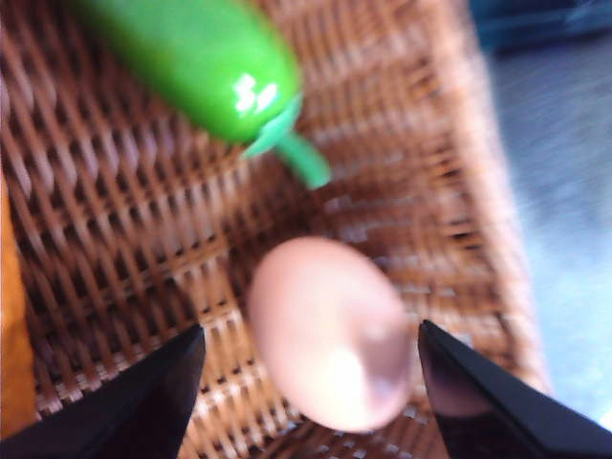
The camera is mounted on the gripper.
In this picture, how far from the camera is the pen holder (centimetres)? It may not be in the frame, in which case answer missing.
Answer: missing
At which pixel can you see the green pepper, and how far away, in centimetres? It may not be in the frame, in which case answer missing.
Answer: x=192, y=57, 10.0 centimetres
How far back from the lens is the point at x=492, y=140 (centimetres)?
Answer: 20.2
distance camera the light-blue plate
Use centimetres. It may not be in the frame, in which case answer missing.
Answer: missing
What's the straight distance from the point at x=181, y=119 over to the pinkish-brown egg at pixel x=330, y=330 (centimetres)? It may not be in the frame, in which case answer missing.
Answer: 7.6
